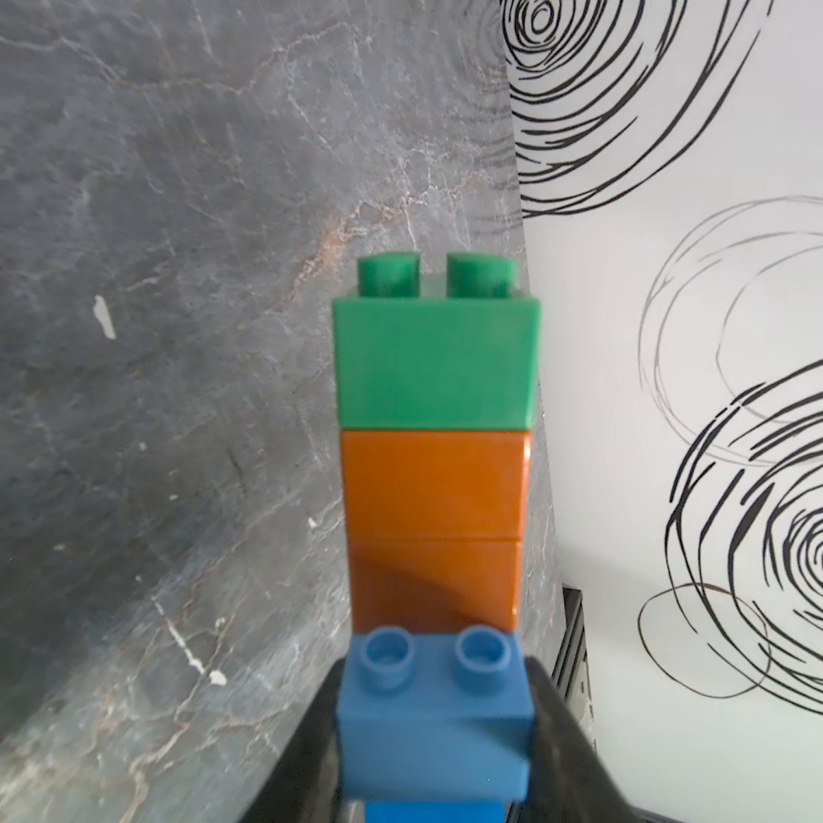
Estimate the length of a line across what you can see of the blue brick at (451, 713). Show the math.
Real size ≈ 3.1 cm
Edge pixels: (337, 713), (533, 713)
Apparent size = 533 - 337 = 196 px
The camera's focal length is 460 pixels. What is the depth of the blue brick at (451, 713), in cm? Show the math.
Distance from the camera = focal length * real size / apparent size = 460 * 3.1 / 196 = 7.3 cm
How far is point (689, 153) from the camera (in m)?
0.37
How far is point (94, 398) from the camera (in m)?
0.10
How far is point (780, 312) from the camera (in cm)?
36.7
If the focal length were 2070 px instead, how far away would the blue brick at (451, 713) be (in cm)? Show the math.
Distance from the camera = focal length * real size / apparent size = 2070 * 3.1 / 196 = 32.7 cm
